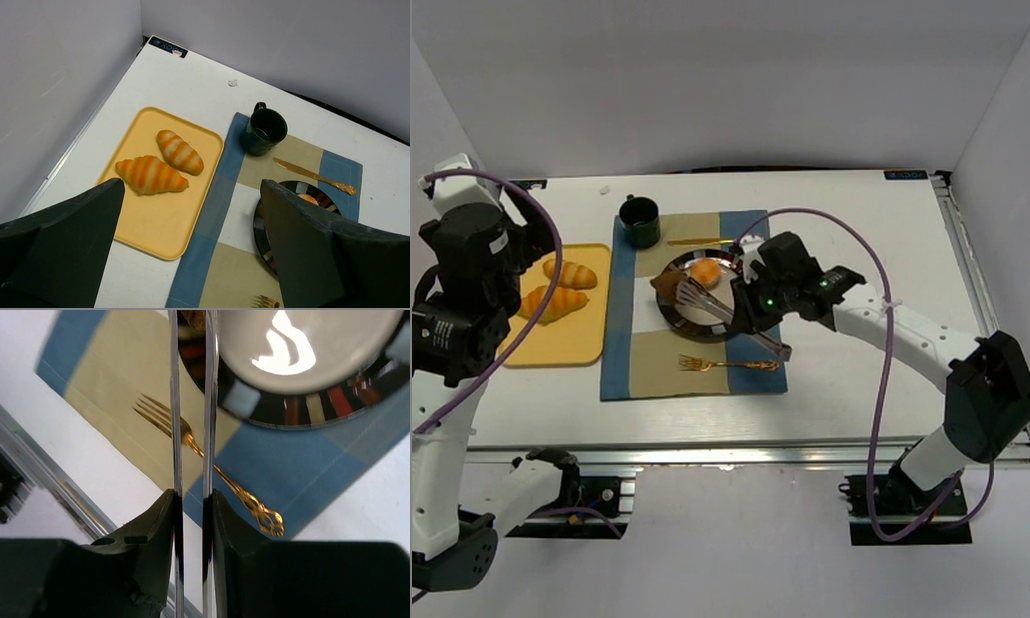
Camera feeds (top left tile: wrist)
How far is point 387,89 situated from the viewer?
646mm

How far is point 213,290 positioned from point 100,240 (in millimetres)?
430

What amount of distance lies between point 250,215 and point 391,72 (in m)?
0.49

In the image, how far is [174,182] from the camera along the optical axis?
1.734 ft

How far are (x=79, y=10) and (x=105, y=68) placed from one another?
0.17 m

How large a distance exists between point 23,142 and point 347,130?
2.584 ft

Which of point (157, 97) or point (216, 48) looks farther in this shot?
point (216, 48)

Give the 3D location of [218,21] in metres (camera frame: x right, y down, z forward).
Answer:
(0.045, -0.339, 0.628)

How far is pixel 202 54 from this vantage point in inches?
28.62

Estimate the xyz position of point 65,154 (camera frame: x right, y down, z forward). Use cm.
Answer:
(-29.9, -0.5, 55.6)

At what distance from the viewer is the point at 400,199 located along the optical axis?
0.65 m

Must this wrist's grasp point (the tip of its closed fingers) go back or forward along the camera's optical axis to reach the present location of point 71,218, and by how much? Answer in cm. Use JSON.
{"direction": "back", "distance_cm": 5.7}

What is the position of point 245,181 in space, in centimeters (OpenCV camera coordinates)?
(10.6, 5.8, 58.9)

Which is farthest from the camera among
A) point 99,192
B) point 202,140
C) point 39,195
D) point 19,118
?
point 202,140

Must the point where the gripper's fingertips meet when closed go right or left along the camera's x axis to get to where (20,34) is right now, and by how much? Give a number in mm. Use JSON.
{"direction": "left", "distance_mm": 254}

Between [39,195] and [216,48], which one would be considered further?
[216,48]

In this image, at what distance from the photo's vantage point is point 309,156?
2.138 feet

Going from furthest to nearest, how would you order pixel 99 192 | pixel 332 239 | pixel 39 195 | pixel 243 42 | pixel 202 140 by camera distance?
pixel 243 42
pixel 202 140
pixel 39 195
pixel 99 192
pixel 332 239

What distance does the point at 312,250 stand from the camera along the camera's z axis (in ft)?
0.26

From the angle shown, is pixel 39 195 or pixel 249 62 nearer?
pixel 39 195

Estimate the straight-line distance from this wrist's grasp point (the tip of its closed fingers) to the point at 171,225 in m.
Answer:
0.40

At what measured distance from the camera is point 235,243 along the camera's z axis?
1.729 ft

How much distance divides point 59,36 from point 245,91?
46.0cm

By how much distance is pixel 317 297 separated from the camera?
0.255ft

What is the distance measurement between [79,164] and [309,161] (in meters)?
0.55

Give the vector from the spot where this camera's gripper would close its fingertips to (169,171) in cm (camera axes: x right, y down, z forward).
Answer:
(-5.8, 1.5, 37.8)

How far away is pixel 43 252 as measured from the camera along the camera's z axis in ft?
0.26
